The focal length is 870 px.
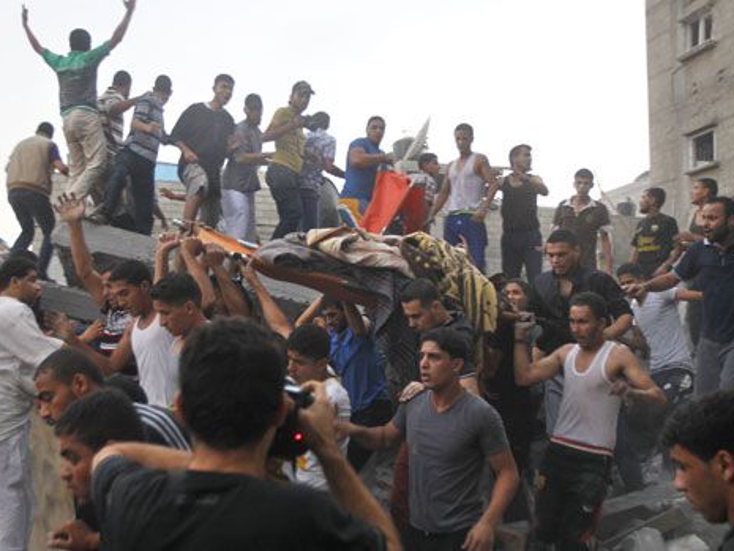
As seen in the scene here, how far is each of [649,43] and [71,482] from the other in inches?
729

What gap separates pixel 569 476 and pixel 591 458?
0.16 meters

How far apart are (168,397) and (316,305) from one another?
5.39 ft

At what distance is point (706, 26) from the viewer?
1734cm

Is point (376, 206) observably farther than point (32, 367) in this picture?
Yes

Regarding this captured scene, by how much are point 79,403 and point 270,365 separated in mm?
1012

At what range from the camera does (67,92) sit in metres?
7.54

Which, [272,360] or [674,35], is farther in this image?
[674,35]

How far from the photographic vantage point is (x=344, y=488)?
1.91 m

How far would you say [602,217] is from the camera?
29.9 feet

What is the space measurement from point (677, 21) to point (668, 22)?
0.36 metres

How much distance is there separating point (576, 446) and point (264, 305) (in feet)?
6.50

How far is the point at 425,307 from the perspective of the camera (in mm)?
4684

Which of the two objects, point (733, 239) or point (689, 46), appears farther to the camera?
point (689, 46)

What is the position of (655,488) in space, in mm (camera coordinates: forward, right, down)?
(6322, 2074, 1531)

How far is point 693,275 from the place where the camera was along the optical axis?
19.2ft

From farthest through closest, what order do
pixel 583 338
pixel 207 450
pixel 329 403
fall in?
pixel 583 338 → pixel 329 403 → pixel 207 450

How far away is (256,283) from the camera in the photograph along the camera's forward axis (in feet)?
18.0

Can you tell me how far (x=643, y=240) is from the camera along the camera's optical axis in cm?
868

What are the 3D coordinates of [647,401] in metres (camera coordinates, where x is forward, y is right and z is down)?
(4.61, 1.47, 0.66)

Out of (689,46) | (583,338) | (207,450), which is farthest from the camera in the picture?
(689,46)

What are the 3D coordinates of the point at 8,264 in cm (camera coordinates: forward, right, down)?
(503, -208, -6)

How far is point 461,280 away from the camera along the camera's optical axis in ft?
17.2
